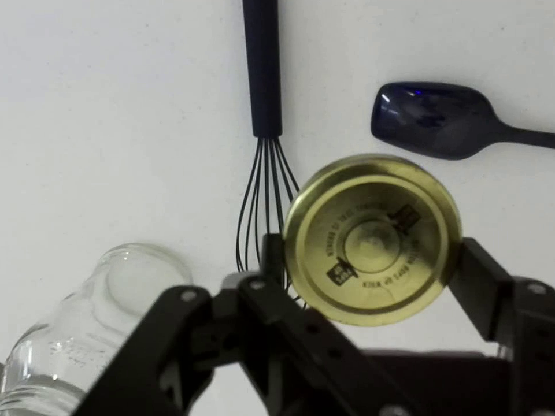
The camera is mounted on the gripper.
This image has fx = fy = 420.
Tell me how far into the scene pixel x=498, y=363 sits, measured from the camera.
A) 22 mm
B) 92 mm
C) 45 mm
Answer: B)
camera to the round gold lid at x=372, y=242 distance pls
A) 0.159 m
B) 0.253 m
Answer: A)
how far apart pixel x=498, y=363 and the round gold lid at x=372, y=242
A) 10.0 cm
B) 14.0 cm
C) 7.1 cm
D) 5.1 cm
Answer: C)
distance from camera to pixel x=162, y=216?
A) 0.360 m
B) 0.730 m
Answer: A)
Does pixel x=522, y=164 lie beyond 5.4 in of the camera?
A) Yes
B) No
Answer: A)
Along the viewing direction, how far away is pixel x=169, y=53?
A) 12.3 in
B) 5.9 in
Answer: A)
